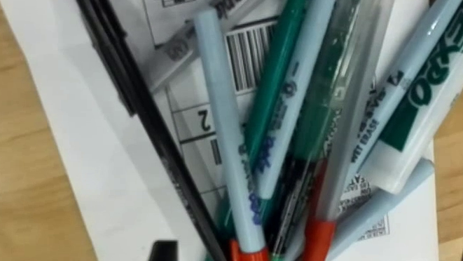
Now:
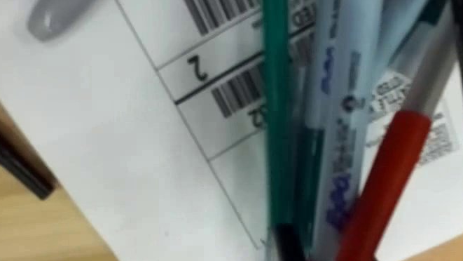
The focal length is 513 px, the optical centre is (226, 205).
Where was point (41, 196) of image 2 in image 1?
out of view
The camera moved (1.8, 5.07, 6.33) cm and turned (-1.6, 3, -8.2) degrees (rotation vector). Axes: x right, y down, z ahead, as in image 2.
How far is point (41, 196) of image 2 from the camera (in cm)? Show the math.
Same point in image 1: out of view, so can't triangulate
Depth ≈ 17.4 cm
